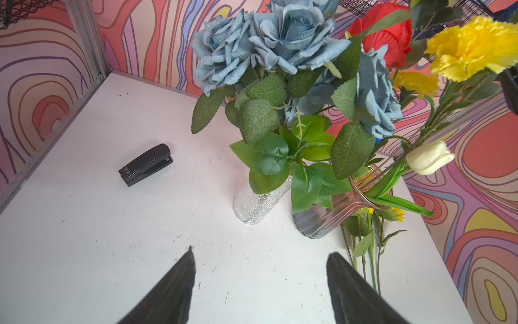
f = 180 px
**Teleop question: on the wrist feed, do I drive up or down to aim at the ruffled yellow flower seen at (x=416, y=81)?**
up

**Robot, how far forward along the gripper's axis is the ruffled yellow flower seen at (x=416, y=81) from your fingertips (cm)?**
22.7

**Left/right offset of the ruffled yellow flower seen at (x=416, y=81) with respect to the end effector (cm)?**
23.3 to the right

